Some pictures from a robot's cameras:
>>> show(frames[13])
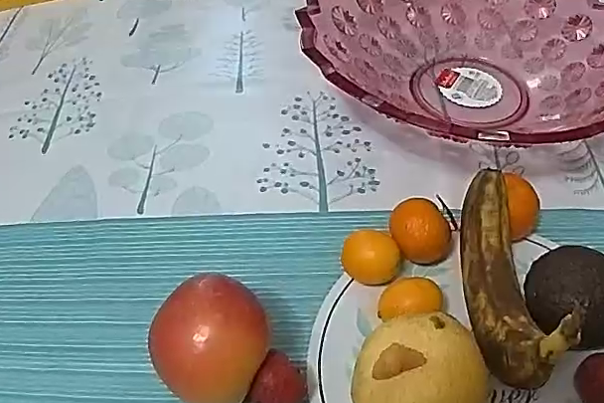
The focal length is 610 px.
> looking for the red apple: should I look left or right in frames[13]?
left
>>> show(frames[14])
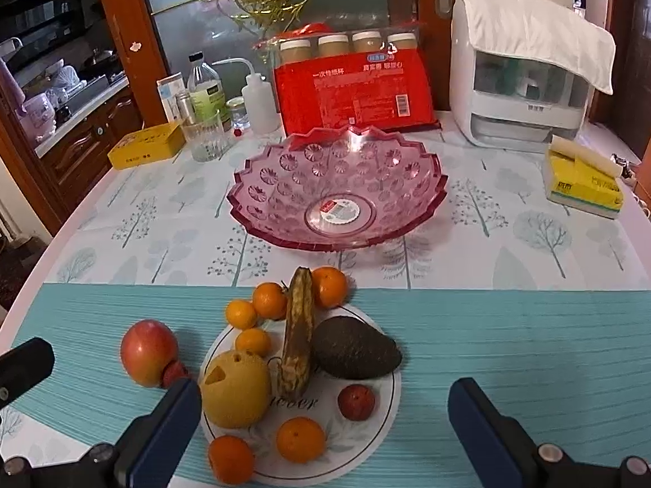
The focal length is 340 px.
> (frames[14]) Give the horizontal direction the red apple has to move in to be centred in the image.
right
